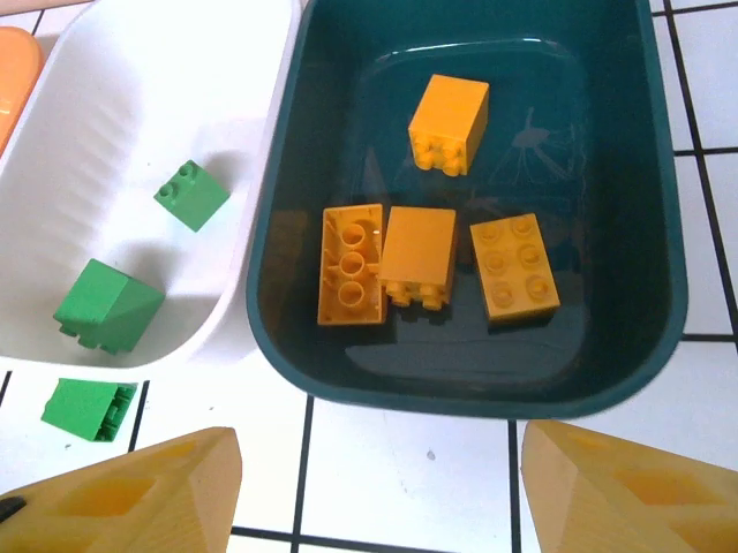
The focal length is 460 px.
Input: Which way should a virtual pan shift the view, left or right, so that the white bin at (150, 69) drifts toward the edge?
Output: Right.
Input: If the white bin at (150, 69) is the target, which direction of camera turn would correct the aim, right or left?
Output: Left.
